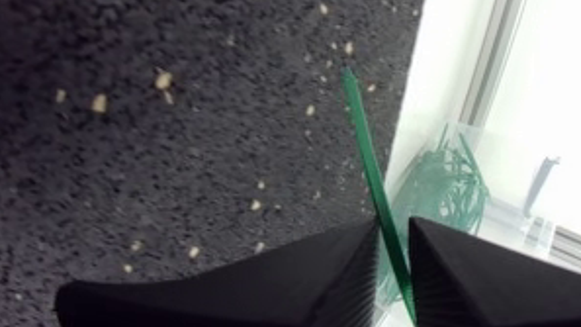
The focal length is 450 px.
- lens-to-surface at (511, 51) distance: 0.61 m
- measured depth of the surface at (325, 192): 0.27 m
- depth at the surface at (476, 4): 0.46 m
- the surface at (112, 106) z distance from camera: 0.11 m
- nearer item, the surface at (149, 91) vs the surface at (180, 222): The surface at (149, 91)
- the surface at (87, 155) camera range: 0.11 m
